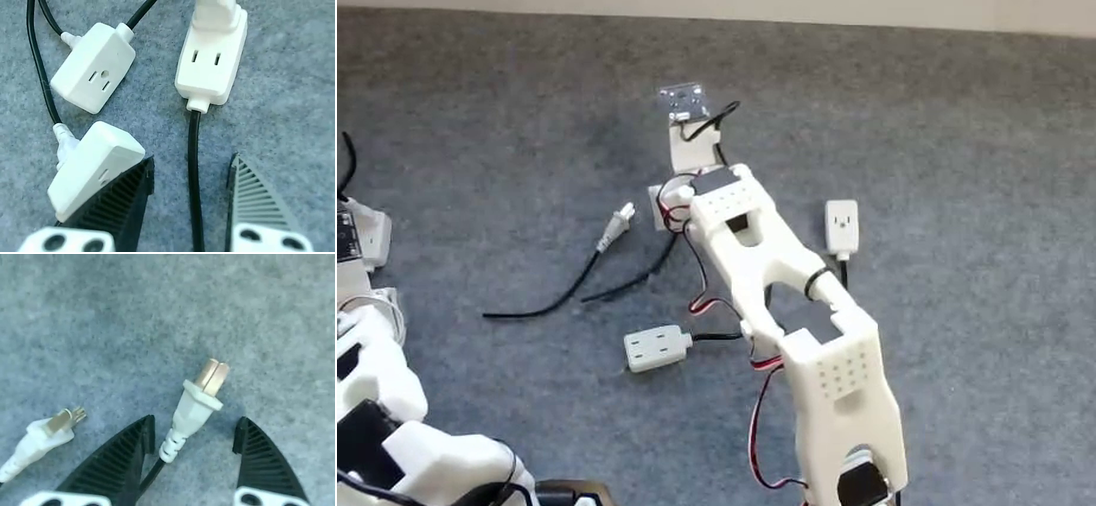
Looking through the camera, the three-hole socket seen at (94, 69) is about 15.3 centimeters away.
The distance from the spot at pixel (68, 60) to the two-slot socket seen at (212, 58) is 9.1 centimeters.
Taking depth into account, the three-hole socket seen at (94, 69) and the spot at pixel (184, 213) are 10.9 centimeters apart.
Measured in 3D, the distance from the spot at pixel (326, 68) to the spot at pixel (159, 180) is 12.2 centimeters.
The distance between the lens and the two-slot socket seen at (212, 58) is 13.6 centimeters.
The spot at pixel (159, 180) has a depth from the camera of 15.9 centimeters.
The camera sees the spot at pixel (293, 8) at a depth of 15.0 centimeters.
